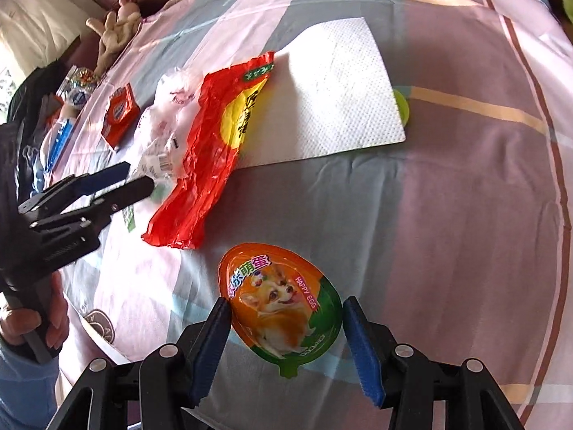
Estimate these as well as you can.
### Where should a robot be, right or left of the striped cloth at (x=475, y=231), to push it away from the side edge of the picture it's nearest?
Right.

### A puck slides from the striped cloth at (x=475, y=231) horizontally toward the left border of the image. Will it go over the image's central vertical line?
Yes.

